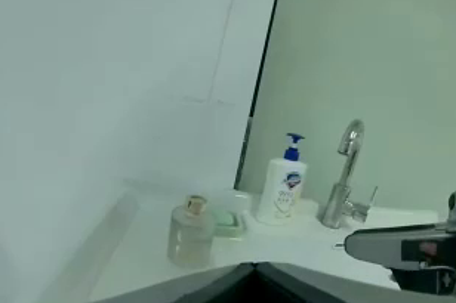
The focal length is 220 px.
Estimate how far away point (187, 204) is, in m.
0.31
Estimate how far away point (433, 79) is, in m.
0.76
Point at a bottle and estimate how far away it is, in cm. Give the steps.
Pixel: (285, 173)
Edge pixels: (273, 223), (296, 133)
Apparent size = √((296 - 273)² + (223 - 133)²) = 93 px
Physical size ≈ 19.8 cm
Depth = focal length · physical size / apparent size = 220 · 19.8 / 93 = 46.8 cm
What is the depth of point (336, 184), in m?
0.52
